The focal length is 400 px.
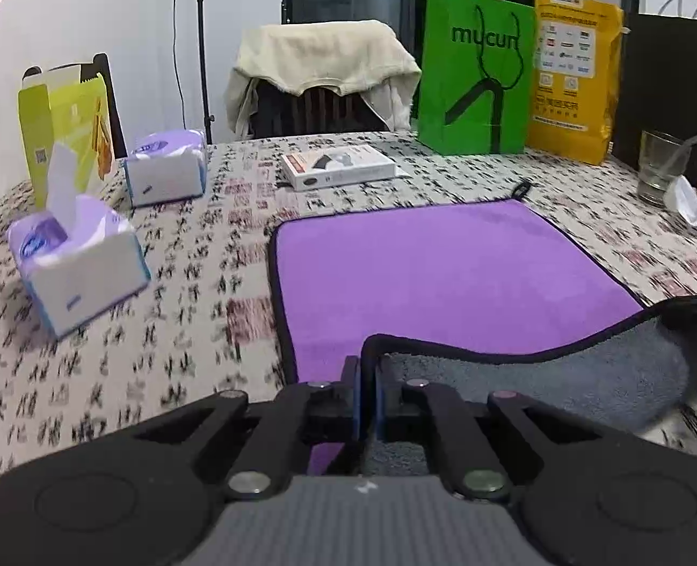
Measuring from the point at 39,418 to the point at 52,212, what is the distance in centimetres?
16.3

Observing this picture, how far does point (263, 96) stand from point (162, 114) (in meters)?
0.539

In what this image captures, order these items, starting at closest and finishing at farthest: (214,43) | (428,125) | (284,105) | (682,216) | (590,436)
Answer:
(590,436) → (682,216) → (428,125) → (284,105) → (214,43)

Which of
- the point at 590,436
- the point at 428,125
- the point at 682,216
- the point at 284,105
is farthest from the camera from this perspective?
the point at 284,105

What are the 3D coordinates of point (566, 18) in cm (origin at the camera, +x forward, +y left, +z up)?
(49.2, -36.3, 44.2)

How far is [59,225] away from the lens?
25.4cm

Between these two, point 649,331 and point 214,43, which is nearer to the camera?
point 649,331

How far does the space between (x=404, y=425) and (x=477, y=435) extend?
0.022m

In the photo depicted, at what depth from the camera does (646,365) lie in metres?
0.205

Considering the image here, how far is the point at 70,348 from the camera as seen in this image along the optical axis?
0.797 feet

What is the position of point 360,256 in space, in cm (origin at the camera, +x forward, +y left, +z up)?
(33.8, -1.0, 2.2)

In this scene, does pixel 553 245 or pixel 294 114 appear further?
pixel 294 114

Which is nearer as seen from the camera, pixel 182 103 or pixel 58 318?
pixel 58 318

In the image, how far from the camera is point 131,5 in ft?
3.455

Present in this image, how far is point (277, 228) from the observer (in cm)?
38.0

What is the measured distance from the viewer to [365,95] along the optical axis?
4.353 feet

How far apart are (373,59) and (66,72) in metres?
1.091

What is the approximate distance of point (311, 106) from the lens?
131.6 cm

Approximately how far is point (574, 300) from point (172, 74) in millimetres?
1710

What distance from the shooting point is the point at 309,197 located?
459 mm

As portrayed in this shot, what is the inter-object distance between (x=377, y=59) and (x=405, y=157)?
0.889 m

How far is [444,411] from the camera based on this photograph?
0.272 ft

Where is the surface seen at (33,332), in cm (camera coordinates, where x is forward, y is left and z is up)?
(25.4, 26.0, -4.3)
